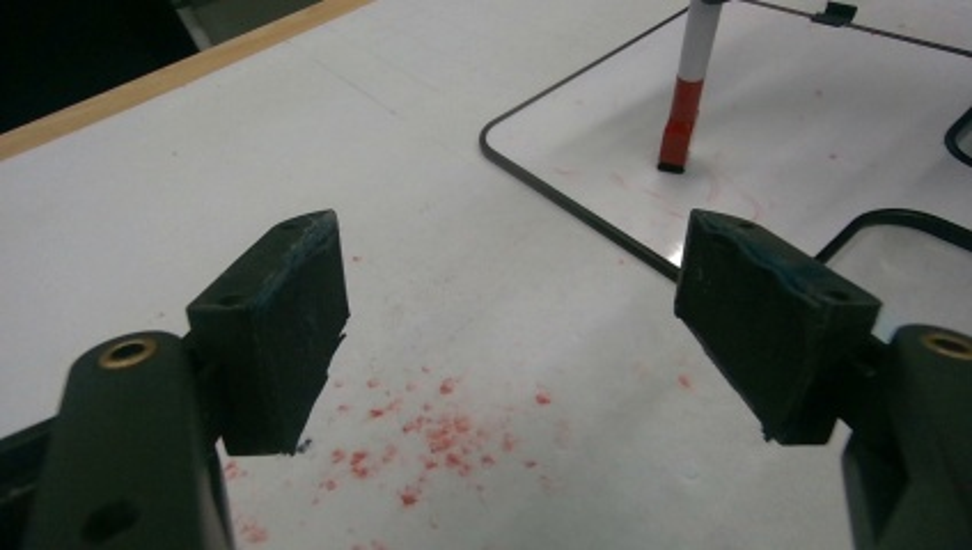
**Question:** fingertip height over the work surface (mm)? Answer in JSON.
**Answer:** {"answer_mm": 71}

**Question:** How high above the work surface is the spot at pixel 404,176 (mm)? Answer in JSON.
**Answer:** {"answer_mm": 0}

